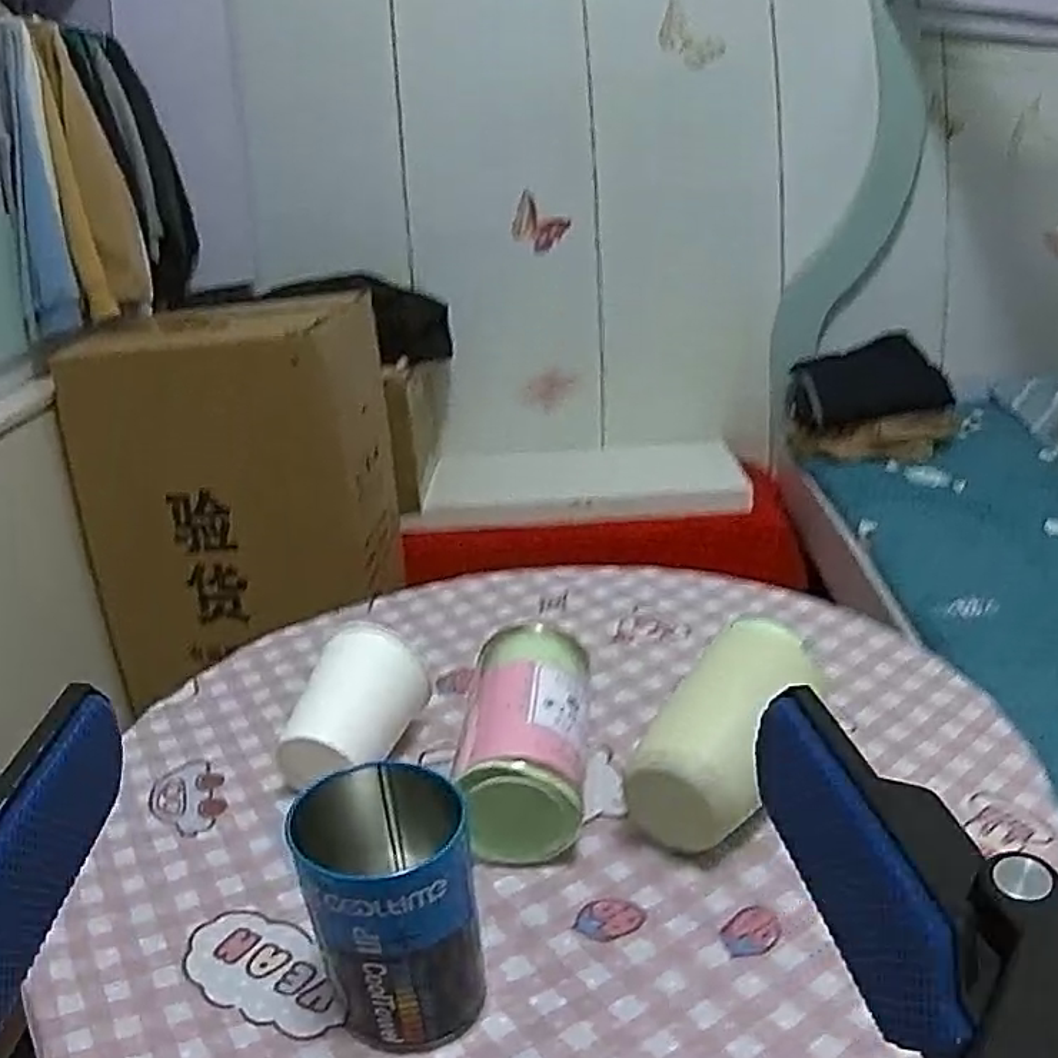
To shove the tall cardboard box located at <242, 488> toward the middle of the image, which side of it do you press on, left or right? Left
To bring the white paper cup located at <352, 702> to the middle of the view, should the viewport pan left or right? Left
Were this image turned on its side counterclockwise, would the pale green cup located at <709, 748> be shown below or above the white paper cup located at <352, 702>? Above
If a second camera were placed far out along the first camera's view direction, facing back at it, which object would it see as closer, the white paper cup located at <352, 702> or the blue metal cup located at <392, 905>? The white paper cup
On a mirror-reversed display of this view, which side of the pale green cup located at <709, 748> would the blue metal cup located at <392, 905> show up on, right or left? Right
